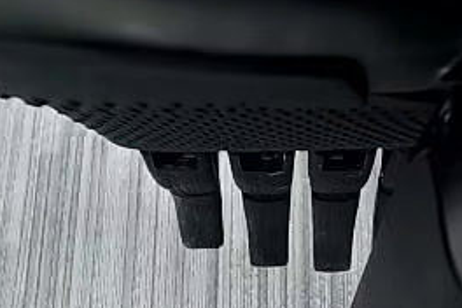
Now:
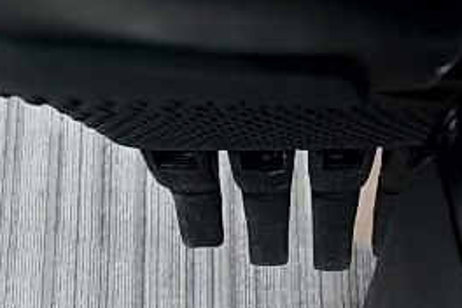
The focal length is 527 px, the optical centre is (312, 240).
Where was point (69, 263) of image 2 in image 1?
[148, 248]
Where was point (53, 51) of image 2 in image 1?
on the gripper
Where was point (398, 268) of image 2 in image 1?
on the gripper
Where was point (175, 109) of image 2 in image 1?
on the gripper
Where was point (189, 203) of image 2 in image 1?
on the gripper
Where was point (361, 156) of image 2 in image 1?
on the gripper
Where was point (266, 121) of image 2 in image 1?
on the gripper
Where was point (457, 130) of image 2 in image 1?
on the gripper
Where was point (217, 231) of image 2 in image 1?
on the gripper
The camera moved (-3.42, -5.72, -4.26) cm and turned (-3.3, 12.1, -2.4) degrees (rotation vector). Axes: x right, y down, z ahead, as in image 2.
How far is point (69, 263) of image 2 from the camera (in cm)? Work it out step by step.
Match in image 1: (148, 248)
Lens distortion: small
Corrected for the turn = (148, 248) rotated by (3.3, -12.1, 2.4) degrees = (15, 207)
Shift in y = 207 − 263 = -56 px
Pixels from centre = 207 − 240 = -33 px
Depth = (focal length × move down − pixels from centre × move ahead) / shift = (527 × (-5.72) − (-33) × (-4.26)) / (-56) = (-3014.44 − 140.58) / (-56) = -3155.02 / (-56) = 56.3 cm
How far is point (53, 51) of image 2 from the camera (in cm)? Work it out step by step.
Match in image 1: it moves with the camera, so can't triangulate
Depth by eye ≈ 5.6 cm
